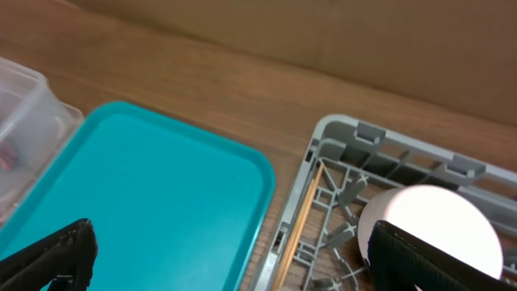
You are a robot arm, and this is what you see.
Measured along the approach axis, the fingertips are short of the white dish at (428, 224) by 12.9 centimetres.
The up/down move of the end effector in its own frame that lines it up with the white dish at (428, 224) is 11.4 centimetres down.
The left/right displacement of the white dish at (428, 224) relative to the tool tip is 17.8 centimetres right.
